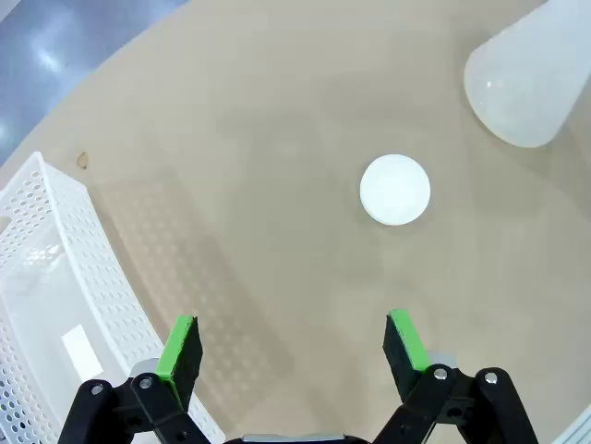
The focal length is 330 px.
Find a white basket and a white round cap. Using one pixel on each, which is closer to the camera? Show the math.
White basket: at (75, 324), depth ≈ 26.4 cm
White round cap: at (394, 189), depth ≈ 23.9 cm
Comparison: 23.9 < 26.4
Closer: white round cap
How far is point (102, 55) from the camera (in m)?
1.354
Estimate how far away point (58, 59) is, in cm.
140.2
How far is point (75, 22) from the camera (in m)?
1.432
